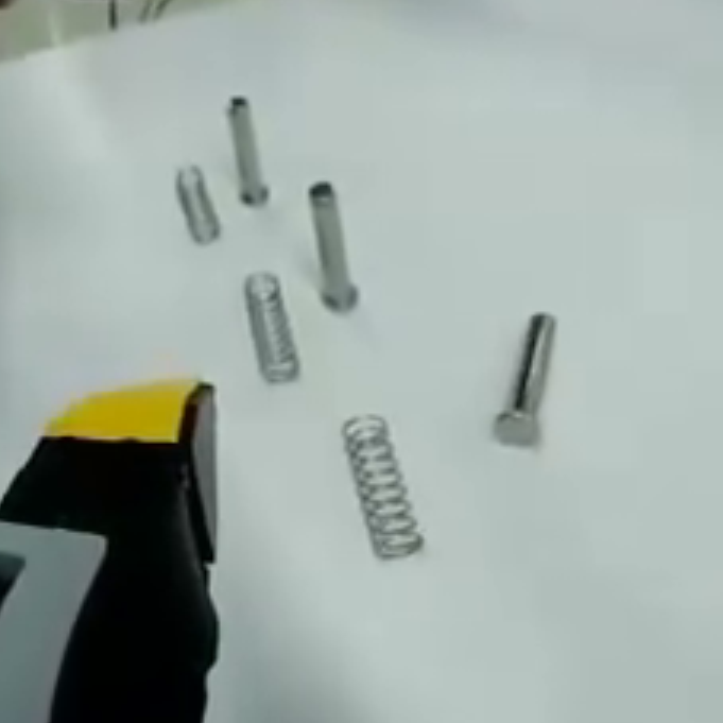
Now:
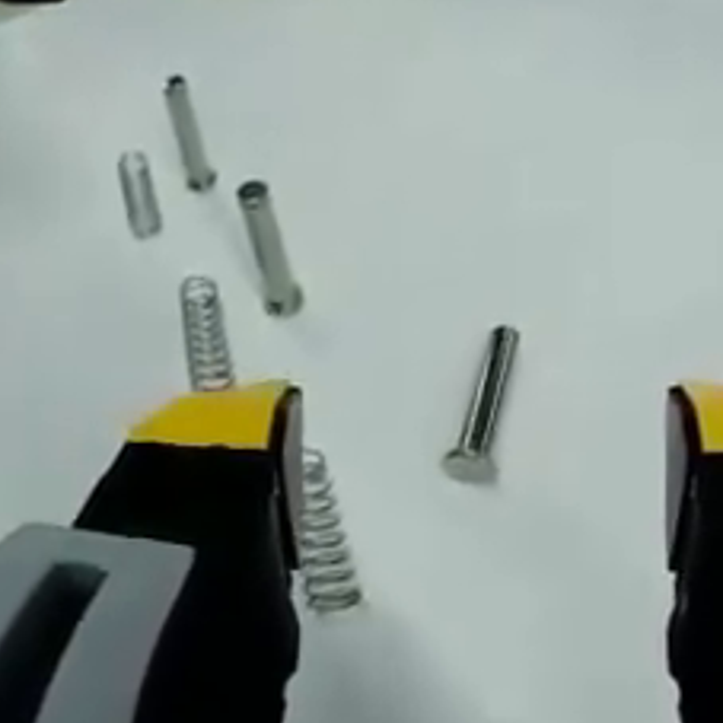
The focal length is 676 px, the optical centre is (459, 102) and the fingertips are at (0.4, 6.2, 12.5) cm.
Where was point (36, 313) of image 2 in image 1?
[101, 308]
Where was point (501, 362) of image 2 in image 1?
[540, 344]
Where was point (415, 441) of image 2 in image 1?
[466, 410]
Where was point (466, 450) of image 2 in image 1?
[515, 414]
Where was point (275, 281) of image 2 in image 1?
[334, 279]
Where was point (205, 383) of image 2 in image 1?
[269, 367]
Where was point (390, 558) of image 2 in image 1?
[444, 514]
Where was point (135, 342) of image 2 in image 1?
[196, 335]
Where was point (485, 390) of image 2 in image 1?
[526, 367]
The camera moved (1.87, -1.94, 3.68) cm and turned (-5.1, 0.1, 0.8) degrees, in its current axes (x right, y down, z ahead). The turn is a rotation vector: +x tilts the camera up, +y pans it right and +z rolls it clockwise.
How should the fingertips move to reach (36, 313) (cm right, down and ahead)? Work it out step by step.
In image 1: (101, 308)
Lens distortion: too large to triangulate
Estimated depth ~ 24.4 cm
Right of the camera ~ -18.6 cm
Down from the camera ~ 9.3 cm
From the fingertips = (right, down, depth) - fingertips = (-18.6, 9.3, 24.4) - (0.4, 6.2, 12.5) = (-19.0, 3.1, 11.9) cm
Would closing now pinch that exact spot? no
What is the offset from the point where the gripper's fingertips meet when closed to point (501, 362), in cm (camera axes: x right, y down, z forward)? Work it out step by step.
In image 1: (540, 344)
Lens distortion: small
Corrected for the turn = (540, 344) rotated by (5.1, -0.1, -0.8) degrees = (539, 277)
Disparity in y = 277 - 362 = -85 px
Pixels from centre = 277 - 102 = 175 px
Depth = (focal length * move down - pixels from centre * move ahead) / disparity = (676 * (-1.94) - 175 * 3.68) / (-85) = (-1311.44 - 644) / (-85) = -1955.44 / (-85) = 23.0 cm
Right of the camera ~ 1.5 cm
Down from the camera ~ 9.3 cm
From the fingertips = (right, down, depth) - fingertips = (1.5, 9.3, 23.0) - (0.4, 6.2, 12.5) = (1.1, 3.1, 10.5) cm
Would closing now pinch that exact spot? no
